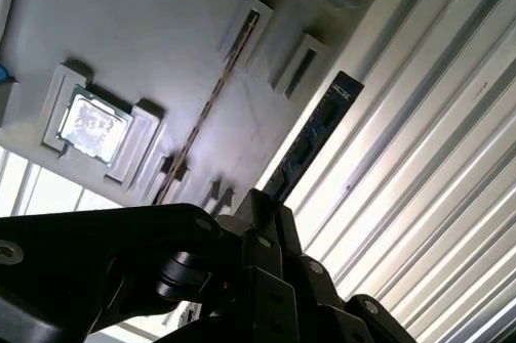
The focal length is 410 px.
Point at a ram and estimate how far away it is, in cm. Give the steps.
Pixel: (318, 129)
Opposite edges: (272, 198), (352, 78)
Size in the image = sqrt((352 - 272)^2 + (198 - 78)^2) = 144 px
True size: about 5.0 cm
Depth = focal length * true size / size in the image = 410 * 5.0 / 144 = 14.2 cm
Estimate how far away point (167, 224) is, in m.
0.10
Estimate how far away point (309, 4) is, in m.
0.22
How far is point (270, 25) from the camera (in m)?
0.23
